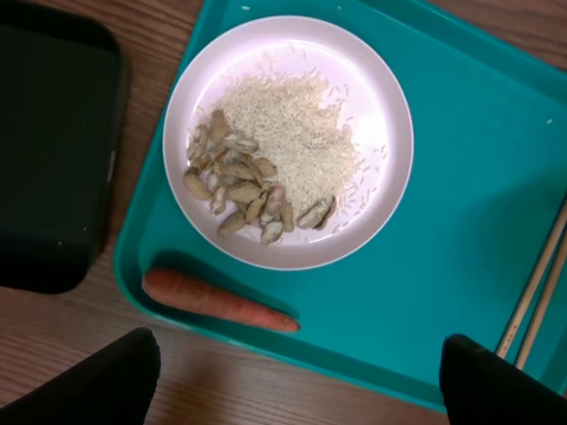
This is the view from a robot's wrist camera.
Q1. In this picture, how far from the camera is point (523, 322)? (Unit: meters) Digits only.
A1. 0.340

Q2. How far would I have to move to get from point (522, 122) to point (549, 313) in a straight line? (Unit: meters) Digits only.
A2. 0.178

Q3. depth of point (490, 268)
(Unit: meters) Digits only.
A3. 0.331

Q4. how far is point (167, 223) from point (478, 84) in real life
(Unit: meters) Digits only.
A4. 0.277

